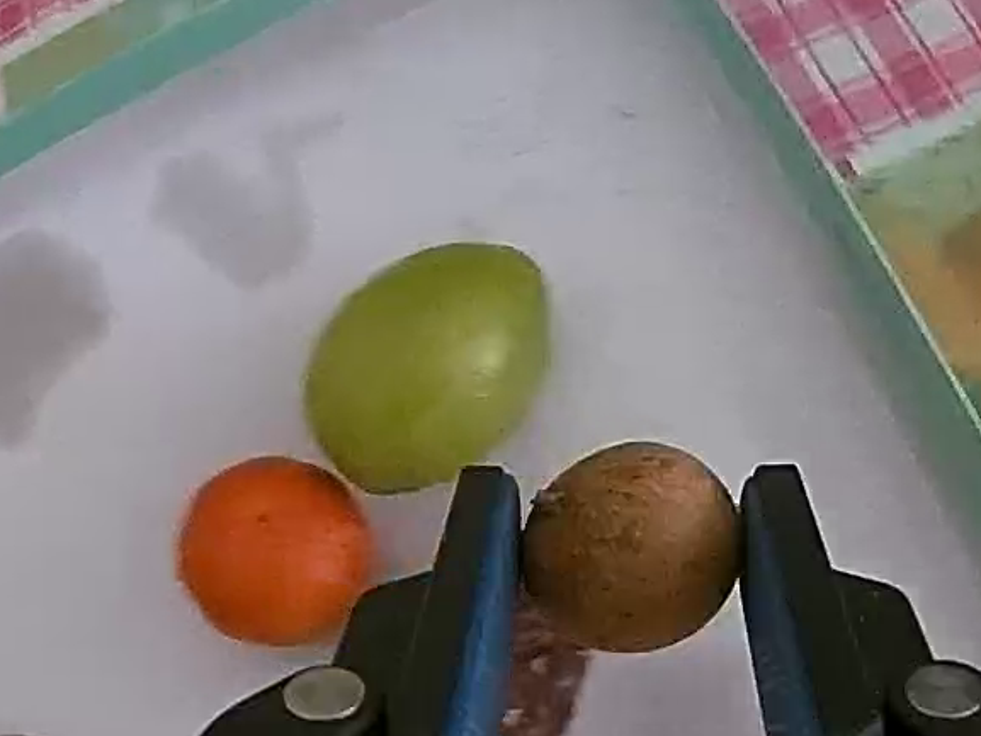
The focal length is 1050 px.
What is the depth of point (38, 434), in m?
0.211
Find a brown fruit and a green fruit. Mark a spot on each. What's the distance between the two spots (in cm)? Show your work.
Brown fruit: at (626, 553), depth ~ 11.4 cm
Green fruit: at (429, 362), depth ~ 17.5 cm
Gap in the image plane ~ 3.6 cm
Depth gap = 17.5 - 11.4 = 6.1 cm
Straight-line distance = sqrt(gap in the image plane**2 + depth gap**2) = sqrt(3.6**2 + 6.1**2) = 7.1 cm
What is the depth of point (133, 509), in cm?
20.3
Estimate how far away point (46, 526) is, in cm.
20.3
